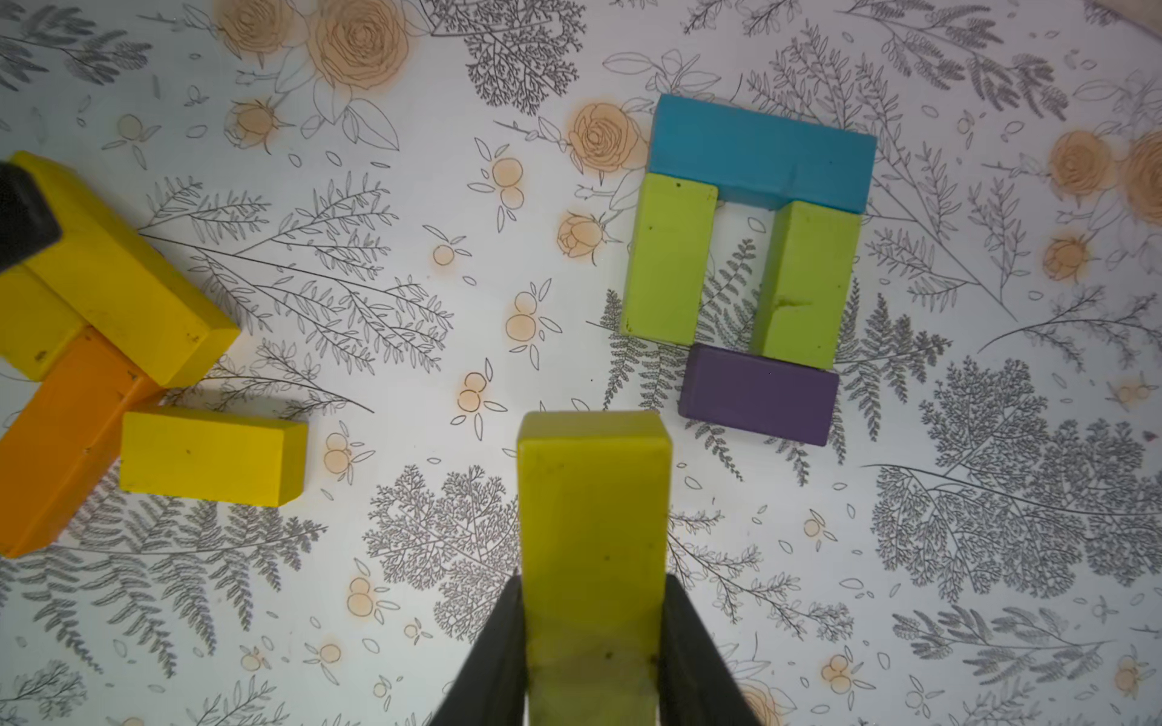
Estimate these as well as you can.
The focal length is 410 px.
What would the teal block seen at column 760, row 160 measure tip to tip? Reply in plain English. Looks like 9 cm.
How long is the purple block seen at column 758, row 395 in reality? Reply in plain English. I make the purple block seen at column 758, row 395 about 6 cm.
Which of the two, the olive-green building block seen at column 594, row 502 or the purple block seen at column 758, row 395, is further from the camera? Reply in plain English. The purple block is further away.
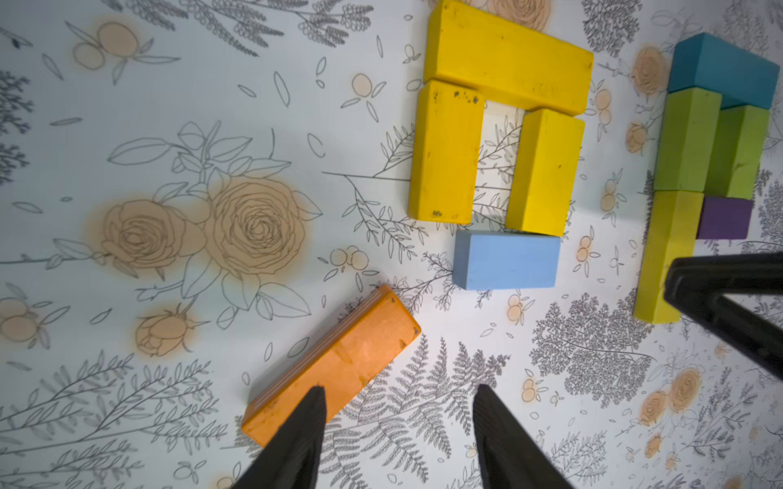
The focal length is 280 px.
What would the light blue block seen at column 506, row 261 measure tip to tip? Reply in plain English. Looks like 6 cm.
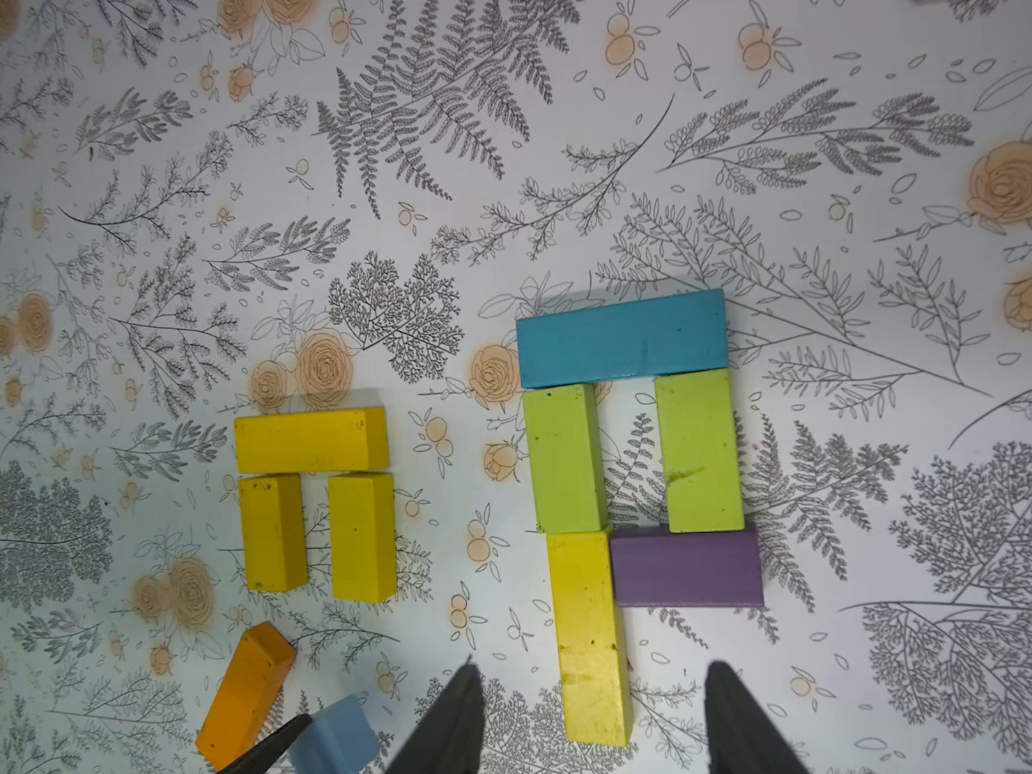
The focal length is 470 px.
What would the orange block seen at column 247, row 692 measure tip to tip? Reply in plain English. Looks like 9 cm.
